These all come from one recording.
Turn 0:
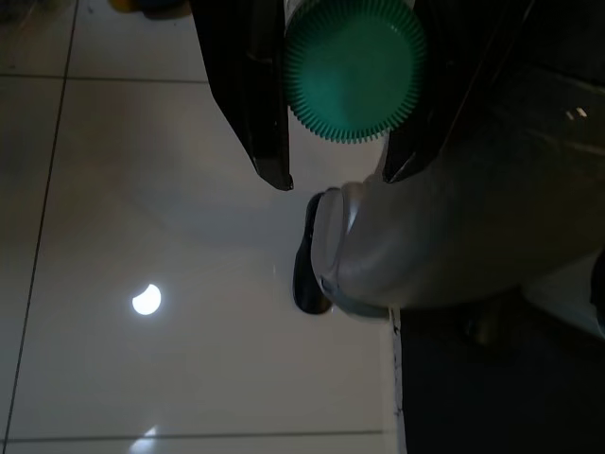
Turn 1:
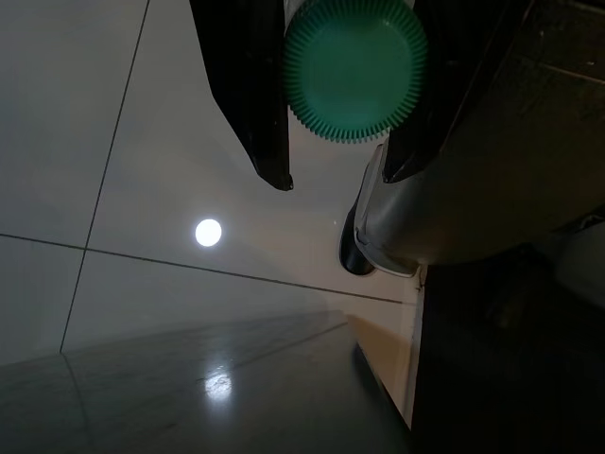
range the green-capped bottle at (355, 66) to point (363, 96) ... 0.006 m
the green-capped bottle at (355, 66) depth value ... 0.073 m
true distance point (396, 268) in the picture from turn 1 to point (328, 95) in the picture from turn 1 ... 0.381 m
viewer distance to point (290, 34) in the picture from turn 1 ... 0.071 m
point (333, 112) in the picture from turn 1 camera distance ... 0.079 m
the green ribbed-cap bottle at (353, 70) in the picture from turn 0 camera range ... 0.075 m
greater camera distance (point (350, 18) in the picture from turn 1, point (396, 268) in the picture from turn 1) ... point (396, 268) in the picture from turn 1
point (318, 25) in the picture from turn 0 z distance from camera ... 0.071 m
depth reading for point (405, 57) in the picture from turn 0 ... 0.072 m
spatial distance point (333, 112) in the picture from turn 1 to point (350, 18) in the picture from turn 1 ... 0.017 m
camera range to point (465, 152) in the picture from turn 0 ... 0.083 m
